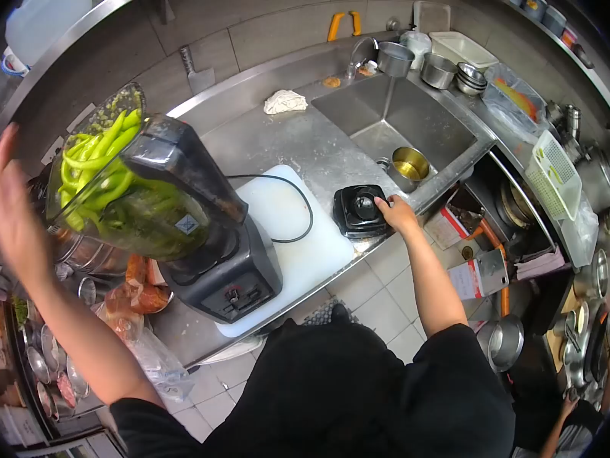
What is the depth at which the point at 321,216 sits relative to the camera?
0.602 m

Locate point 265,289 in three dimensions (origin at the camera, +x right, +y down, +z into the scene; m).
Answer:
(-0.082, 0.125, 0.472)

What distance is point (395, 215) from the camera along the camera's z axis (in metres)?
0.495

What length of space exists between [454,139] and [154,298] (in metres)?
1.306

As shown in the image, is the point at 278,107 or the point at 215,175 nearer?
the point at 215,175

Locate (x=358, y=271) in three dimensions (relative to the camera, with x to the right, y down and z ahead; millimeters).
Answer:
(334, 259, 1410)

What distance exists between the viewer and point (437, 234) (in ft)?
4.418

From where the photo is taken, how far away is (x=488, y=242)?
4.709ft

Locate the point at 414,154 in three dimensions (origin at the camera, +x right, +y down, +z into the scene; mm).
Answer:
(522, -356, 994)

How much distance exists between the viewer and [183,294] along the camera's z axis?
1.186 ft

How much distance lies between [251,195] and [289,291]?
28.0 cm

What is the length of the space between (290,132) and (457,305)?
70.9 cm

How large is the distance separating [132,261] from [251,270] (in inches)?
12.72

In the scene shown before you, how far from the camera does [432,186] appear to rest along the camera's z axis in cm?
66.4

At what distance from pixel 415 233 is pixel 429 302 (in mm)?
151

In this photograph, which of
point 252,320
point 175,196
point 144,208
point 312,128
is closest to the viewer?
point 144,208

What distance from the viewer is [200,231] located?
297 mm

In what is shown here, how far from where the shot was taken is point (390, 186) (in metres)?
0.659

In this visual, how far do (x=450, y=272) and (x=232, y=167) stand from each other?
4.693 ft

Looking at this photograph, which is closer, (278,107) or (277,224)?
(277,224)

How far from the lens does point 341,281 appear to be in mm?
1372

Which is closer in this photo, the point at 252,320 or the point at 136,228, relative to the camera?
the point at 136,228

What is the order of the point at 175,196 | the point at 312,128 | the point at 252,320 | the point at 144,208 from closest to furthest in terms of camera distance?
the point at 144,208
the point at 175,196
the point at 252,320
the point at 312,128
